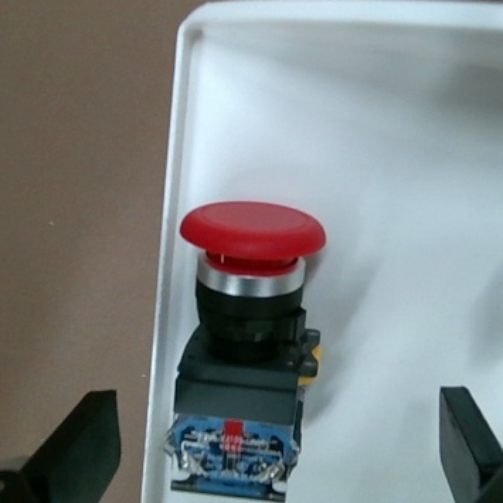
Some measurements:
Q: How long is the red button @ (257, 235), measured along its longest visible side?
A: 4.0 centimeters
